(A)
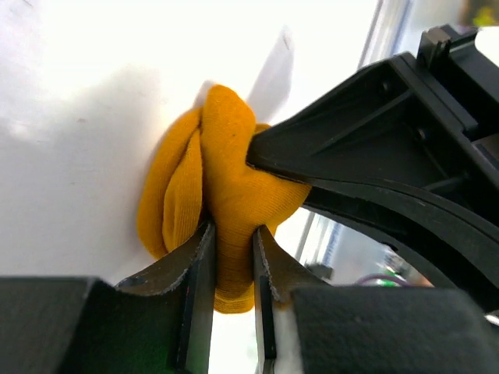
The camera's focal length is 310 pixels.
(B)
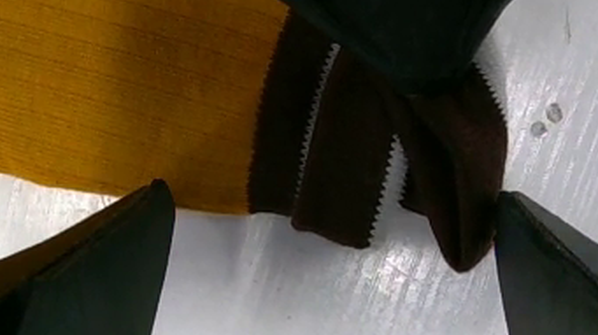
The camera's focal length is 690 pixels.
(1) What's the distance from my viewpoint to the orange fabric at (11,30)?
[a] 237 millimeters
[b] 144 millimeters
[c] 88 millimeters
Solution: b
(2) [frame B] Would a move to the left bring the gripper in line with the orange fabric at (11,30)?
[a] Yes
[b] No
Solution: a
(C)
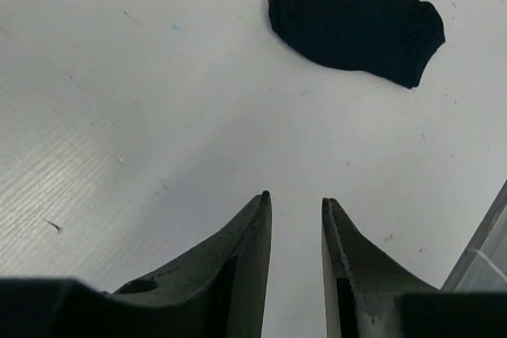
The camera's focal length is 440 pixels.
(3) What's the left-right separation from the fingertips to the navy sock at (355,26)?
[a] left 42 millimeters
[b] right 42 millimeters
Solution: b
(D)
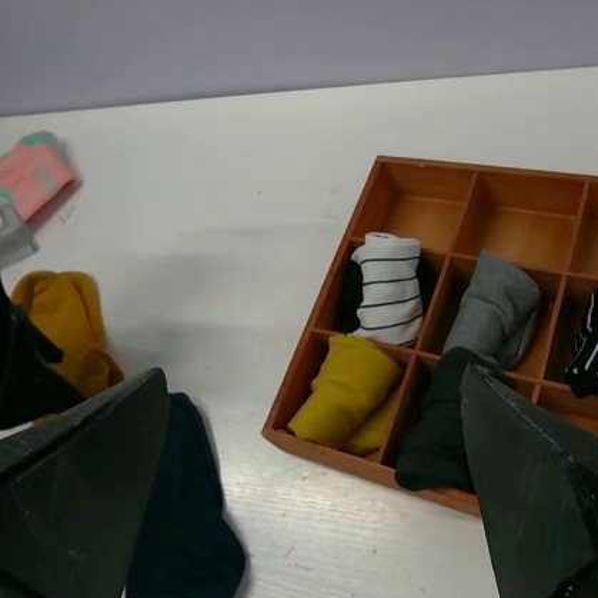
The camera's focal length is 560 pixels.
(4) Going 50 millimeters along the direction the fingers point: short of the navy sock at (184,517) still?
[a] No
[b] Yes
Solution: b
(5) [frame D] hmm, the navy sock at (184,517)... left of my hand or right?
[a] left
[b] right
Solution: a
